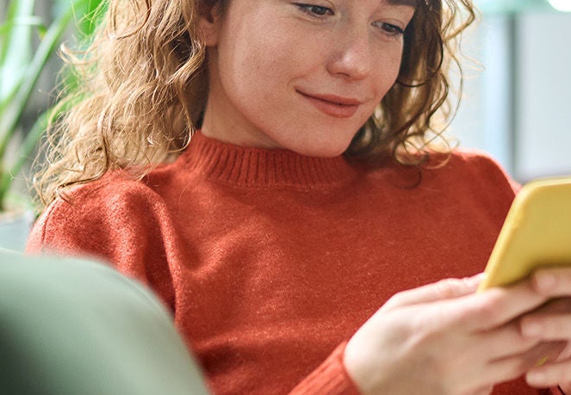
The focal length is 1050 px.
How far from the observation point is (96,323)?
387mm

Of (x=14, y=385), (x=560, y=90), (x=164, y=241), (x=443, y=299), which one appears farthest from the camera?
(x=560, y=90)

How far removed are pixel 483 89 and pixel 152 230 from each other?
2474 millimetres

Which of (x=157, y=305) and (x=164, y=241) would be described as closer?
(x=157, y=305)

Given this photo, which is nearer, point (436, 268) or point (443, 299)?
point (443, 299)

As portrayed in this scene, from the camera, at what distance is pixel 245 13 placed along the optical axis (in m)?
1.02

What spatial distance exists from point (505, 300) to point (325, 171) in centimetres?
41

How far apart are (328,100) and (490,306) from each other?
37 centimetres

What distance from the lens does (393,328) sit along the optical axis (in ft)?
2.35

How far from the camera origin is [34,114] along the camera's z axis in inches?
137

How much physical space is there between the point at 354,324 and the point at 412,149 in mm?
326

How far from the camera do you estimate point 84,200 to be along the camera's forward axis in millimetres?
1014

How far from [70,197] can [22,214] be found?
0.75 meters

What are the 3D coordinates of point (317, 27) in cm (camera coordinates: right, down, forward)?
(3, -16, 98)

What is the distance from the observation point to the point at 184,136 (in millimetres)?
1123

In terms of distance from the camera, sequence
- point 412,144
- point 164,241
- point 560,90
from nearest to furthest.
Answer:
point 164,241 → point 412,144 → point 560,90

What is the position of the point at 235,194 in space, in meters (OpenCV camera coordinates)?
(-0.05, 0.00, 1.03)

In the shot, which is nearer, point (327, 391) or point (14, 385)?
point (14, 385)

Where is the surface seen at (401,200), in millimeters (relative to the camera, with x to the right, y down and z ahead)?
(121, 3, 1080)

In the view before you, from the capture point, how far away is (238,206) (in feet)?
3.32

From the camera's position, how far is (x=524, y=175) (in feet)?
14.9

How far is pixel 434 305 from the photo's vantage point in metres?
0.71

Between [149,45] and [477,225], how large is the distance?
395mm
